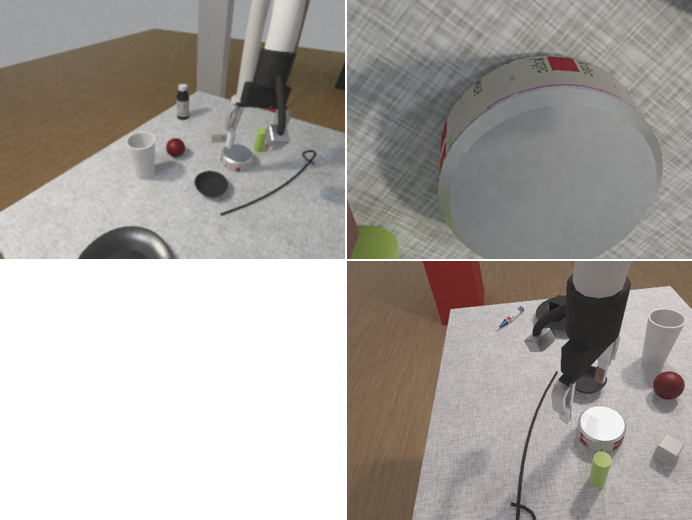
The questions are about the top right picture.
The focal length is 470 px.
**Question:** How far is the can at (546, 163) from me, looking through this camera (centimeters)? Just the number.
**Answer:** 16.4

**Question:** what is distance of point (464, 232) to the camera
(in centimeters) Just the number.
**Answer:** 17.7

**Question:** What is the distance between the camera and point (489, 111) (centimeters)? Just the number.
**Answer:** 15.5

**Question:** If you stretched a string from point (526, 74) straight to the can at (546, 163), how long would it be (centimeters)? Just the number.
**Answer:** 3.2

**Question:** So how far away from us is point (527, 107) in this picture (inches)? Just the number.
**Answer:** 6.0

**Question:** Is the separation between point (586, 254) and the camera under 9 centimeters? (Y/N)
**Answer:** N

